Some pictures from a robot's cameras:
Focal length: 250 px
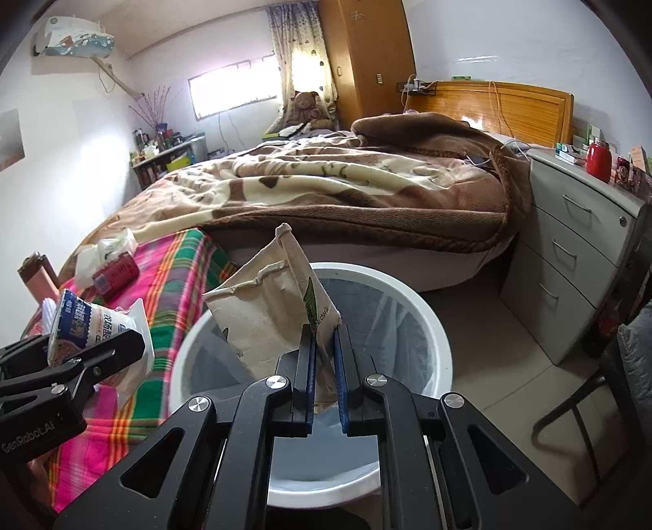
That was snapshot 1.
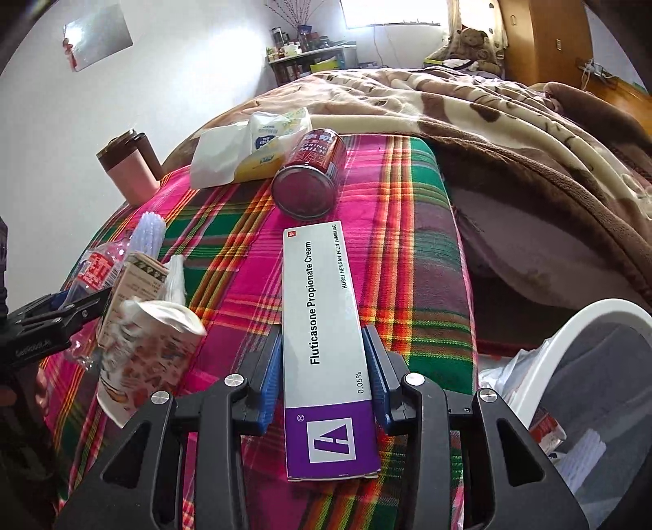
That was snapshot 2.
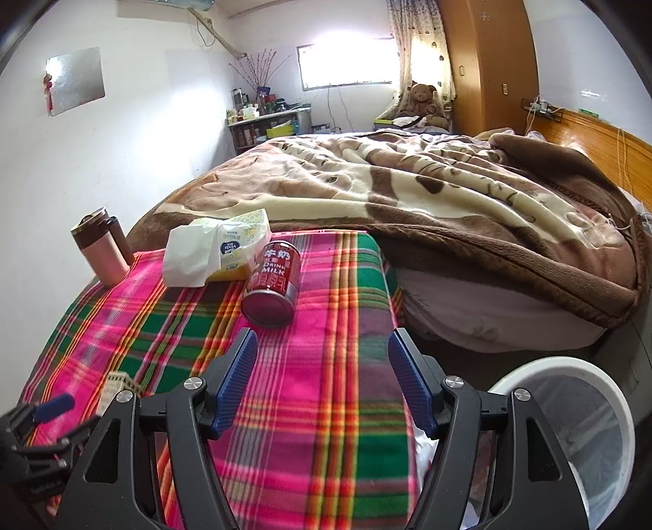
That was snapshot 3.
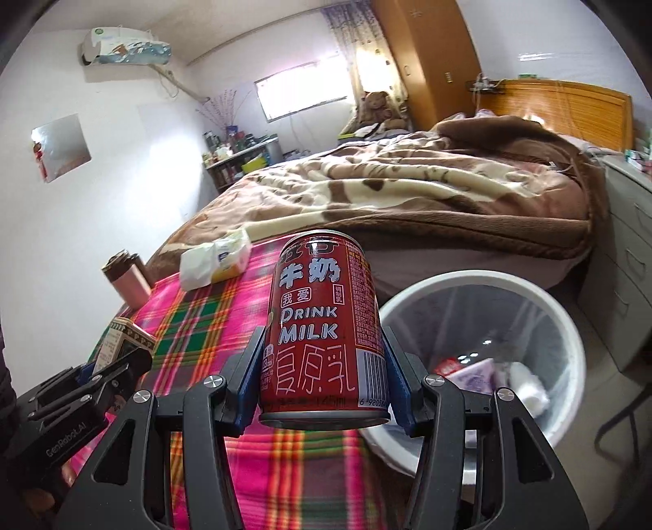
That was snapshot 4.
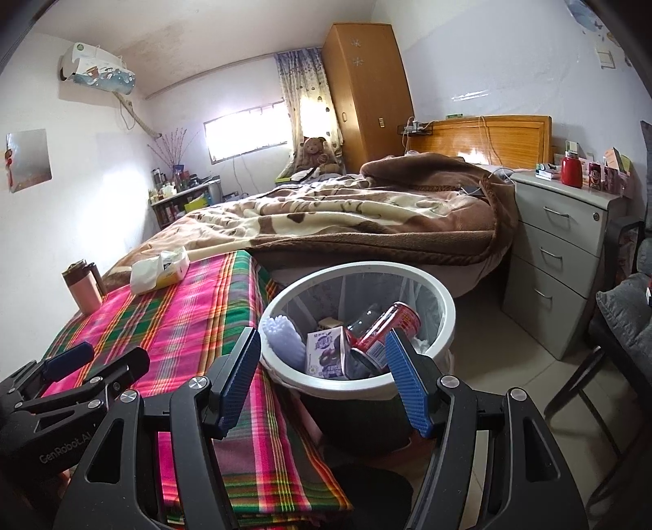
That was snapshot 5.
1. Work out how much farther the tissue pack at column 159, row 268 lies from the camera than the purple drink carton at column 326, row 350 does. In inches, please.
5.8
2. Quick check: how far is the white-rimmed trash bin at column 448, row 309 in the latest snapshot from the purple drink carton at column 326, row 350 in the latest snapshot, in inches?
6.0
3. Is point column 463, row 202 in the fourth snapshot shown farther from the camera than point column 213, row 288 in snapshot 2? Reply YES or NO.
YES
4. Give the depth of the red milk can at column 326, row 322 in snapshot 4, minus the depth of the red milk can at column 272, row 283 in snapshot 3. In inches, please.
-5.3
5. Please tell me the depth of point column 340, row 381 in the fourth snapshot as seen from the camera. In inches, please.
2.9
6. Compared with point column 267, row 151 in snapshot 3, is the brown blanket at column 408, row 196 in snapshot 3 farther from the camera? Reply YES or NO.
NO
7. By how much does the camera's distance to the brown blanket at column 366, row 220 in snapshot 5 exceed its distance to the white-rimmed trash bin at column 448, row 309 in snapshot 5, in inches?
18.6
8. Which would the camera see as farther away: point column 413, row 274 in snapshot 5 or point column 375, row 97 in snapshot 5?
point column 375, row 97 in snapshot 5
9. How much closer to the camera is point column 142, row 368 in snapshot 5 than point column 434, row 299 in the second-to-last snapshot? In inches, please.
6.7
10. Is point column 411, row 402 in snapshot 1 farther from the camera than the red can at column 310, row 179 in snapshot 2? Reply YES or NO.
NO
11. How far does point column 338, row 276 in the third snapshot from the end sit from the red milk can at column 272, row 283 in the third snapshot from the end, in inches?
3.6
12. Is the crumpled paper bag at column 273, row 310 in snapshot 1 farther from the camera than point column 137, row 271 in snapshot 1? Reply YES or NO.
NO
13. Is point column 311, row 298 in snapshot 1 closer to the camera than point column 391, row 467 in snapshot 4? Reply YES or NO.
YES
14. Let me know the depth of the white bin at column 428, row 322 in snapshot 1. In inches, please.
7.6
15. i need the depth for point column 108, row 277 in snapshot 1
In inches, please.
11.5
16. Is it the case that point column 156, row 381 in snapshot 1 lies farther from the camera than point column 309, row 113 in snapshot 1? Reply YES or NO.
NO
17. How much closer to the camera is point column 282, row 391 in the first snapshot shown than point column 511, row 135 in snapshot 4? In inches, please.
23.5
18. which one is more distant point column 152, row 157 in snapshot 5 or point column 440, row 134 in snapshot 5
point column 152, row 157 in snapshot 5
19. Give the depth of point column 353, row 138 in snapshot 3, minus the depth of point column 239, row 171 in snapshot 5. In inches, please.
-61.2
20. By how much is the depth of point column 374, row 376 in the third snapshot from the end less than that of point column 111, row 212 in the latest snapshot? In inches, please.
51.8
